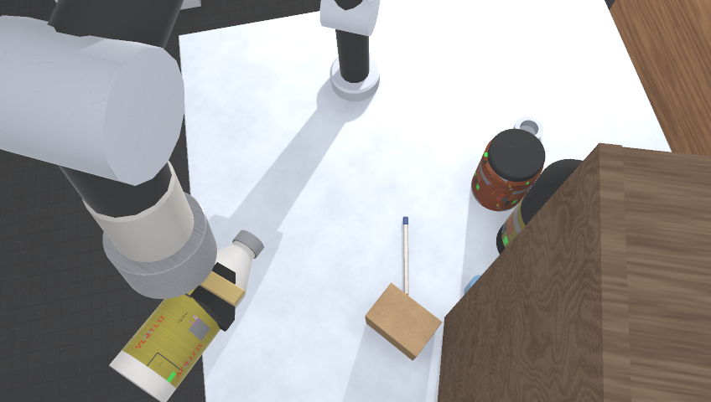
- distance between the bottle near (180, 330) and the box near (402, 321) (cm): 35.4
- range to the pencil near (406, 256) (cm): 83.8
- proximity winner the box near (402, 321) vs the bottle near (180, 330): bottle
- camera-nearest of the jar near (507, 169) and pixel (452, 383): pixel (452, 383)
- viewer distance to pixel (63, 82) (cm): 22.5
- pixel (81, 180) z distance from camera (cm): 27.6
- distance the pencil near (406, 256) to the jar near (507, 169) (cm): 21.5
